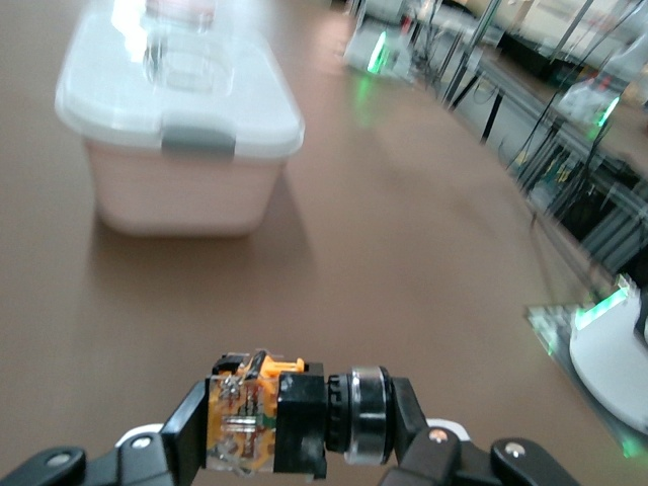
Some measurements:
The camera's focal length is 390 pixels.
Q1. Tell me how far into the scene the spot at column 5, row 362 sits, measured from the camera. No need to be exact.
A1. 32cm

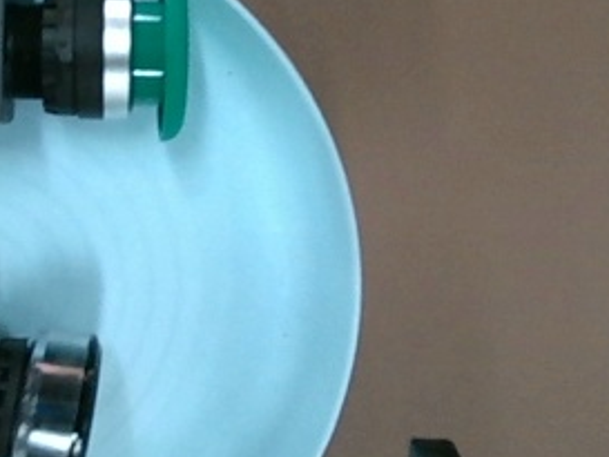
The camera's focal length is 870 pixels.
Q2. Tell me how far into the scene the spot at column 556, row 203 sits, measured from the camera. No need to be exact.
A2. 25cm

